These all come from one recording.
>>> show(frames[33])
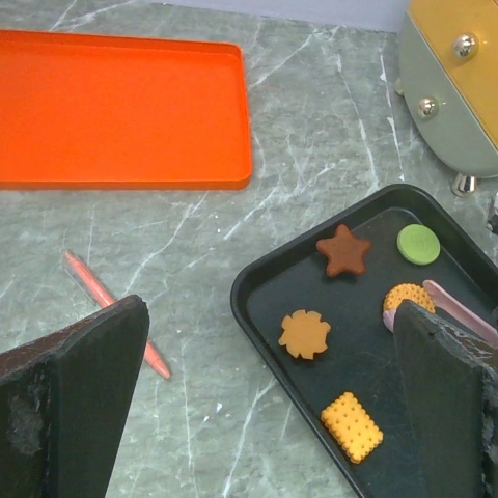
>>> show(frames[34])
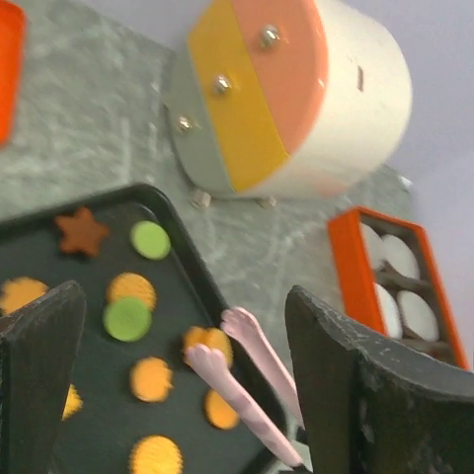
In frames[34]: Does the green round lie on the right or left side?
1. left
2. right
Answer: 1. left
